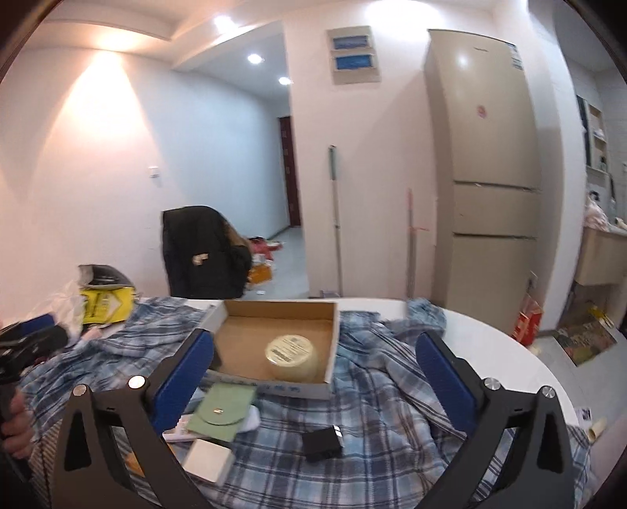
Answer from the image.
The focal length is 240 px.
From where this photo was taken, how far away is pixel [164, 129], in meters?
Approximately 1.71 meters.
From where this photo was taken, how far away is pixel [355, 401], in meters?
Approximately 0.26 meters.
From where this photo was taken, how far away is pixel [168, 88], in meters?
Approximately 1.60 meters.
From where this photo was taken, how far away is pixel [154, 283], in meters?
Approximately 1.80 meters.
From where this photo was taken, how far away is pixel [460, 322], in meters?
Approximately 0.40 meters.
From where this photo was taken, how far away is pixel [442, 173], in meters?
Approximately 1.15 meters.
